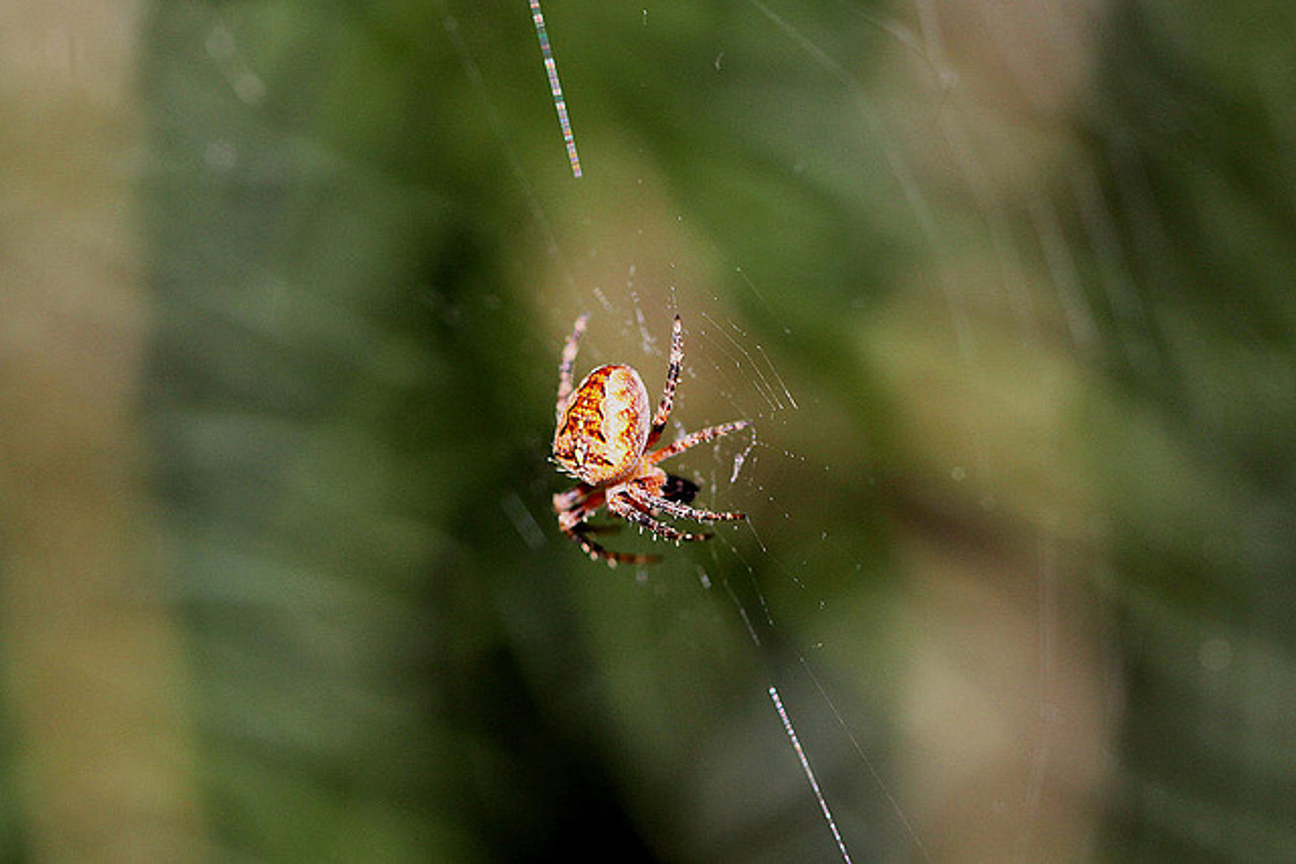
The span of the spider located at (622, 452) from edge to edge is 1.5 centimetres.
